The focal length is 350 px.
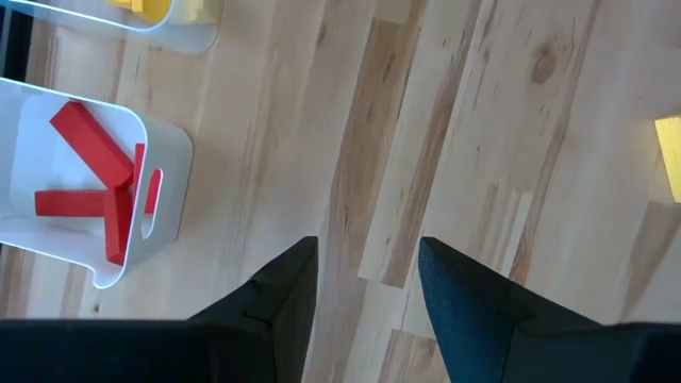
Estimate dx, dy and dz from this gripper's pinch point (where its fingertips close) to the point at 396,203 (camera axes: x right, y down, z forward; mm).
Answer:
(39, -11, 207)

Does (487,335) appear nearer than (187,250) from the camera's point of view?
Yes

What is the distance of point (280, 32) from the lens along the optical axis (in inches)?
12.22

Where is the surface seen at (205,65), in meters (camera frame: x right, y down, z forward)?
(-0.127, -0.120, 0.319)

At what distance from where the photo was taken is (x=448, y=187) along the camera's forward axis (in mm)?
311

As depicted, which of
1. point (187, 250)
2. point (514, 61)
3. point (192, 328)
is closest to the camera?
point (192, 328)

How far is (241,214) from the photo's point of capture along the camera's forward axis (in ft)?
1.08

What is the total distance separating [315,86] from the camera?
31.2 cm

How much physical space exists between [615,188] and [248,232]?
33.3cm

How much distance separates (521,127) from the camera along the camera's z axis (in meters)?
0.30

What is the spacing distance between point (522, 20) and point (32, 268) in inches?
20.87

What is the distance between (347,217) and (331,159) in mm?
56

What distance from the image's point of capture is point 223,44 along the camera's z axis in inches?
12.42

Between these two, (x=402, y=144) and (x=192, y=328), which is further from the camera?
(x=402, y=144)

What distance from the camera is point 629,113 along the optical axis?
29.1 centimetres

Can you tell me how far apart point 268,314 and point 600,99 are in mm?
345

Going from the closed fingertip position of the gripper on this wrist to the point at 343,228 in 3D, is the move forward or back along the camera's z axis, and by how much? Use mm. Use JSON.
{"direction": "forward", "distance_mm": 213}

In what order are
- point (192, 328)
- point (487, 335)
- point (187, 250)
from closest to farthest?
point (192, 328) < point (487, 335) < point (187, 250)

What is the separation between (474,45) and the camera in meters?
0.30

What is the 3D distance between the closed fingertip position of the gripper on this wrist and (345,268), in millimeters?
223

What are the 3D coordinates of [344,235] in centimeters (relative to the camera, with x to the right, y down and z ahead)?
(0.1, 3.8, 32.3)

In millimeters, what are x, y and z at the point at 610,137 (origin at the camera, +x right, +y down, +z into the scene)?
(231, -49, 295)

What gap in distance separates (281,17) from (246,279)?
247 mm

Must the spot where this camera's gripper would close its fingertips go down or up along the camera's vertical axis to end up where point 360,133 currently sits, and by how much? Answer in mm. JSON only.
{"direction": "up", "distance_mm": 75}

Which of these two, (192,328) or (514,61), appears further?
(514,61)

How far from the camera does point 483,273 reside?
0.260ft

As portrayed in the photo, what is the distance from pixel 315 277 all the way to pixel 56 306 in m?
0.40
